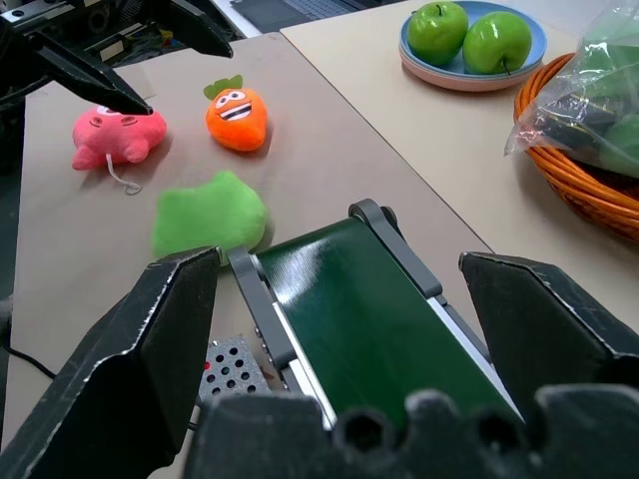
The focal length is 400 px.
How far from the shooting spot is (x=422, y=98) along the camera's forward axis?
0.513m

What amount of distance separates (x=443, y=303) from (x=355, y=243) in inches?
2.83

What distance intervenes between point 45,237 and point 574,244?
48.8 cm

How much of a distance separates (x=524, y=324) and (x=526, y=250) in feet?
0.987

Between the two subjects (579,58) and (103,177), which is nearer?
(579,58)

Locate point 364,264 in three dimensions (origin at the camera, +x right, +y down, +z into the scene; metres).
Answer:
(0.035, 0.018, 0.267)

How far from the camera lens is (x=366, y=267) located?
0.265 m

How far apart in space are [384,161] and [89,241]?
0.311 m

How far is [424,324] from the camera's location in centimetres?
23.4

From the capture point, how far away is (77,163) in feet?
1.353

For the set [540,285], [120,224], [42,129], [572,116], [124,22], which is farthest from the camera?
[42,129]

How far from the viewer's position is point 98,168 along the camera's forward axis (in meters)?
0.443

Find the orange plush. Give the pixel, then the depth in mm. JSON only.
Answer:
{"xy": [237, 116], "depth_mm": 427}

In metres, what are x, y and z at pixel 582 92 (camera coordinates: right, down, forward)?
(0.217, -0.118, 0.313)

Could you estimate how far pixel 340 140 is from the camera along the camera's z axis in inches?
18.22

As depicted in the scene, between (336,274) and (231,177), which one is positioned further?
(231,177)

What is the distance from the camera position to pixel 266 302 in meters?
0.248

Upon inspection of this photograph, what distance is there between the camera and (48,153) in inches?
18.35
